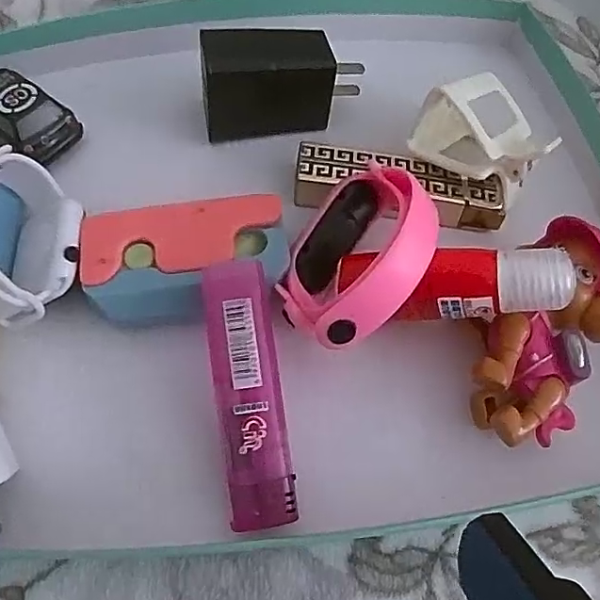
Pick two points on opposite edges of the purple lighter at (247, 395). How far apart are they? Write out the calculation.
True size ≈ 2.0 cm
Edge pixels: (214, 400), (282, 391)
Apparent size = √((282 − 214)² + (400 − 391)²) = 69 px
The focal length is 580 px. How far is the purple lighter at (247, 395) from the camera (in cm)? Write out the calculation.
Distance from the camera = focal length × true size / apparent size = 580 × 2.0 / 69 = 16.8 cm
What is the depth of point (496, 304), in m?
0.161
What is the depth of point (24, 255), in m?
0.203
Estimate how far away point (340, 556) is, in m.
0.171
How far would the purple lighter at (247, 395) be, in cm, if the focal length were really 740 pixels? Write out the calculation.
Distance from the camera = focal length × true size / apparent size = 740 × 2.0 / 69 = 21.4 cm
